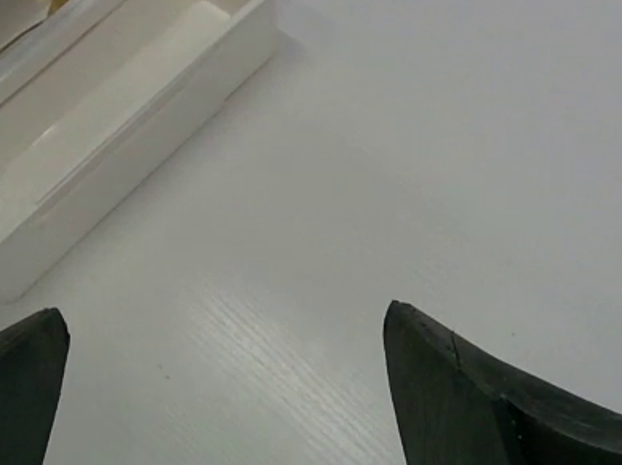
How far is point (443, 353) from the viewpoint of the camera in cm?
11.2

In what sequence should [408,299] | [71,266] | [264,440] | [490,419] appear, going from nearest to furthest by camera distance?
[490,419]
[264,440]
[408,299]
[71,266]

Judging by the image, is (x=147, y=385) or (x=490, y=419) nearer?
(x=490, y=419)

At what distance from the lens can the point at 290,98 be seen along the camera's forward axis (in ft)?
1.36

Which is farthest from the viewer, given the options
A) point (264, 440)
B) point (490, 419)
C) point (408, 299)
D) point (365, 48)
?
point (365, 48)

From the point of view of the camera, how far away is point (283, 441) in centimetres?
32.0

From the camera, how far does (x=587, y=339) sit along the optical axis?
1.082ft

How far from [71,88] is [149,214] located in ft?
0.36

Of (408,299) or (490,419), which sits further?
(408,299)

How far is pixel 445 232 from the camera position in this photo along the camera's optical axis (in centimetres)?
36.2

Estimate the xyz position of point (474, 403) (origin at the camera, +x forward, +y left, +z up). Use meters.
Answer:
(0.094, -0.023, -0.025)

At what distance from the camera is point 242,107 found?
0.41 metres

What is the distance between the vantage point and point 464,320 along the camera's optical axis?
34.0cm

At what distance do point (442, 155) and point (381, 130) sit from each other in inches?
1.58

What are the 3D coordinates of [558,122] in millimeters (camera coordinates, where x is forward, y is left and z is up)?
(386, -144, 65)

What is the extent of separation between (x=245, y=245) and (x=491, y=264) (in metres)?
0.14

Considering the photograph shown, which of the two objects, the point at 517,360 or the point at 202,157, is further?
the point at 202,157

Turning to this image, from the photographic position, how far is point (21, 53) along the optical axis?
1.228ft

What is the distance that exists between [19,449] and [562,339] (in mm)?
283

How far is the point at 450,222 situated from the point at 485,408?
11.08 inches

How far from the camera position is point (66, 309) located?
364mm

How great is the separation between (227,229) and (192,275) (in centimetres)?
3.5

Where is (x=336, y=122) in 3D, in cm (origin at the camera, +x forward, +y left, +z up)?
(40.2, -1.5, 6.9)
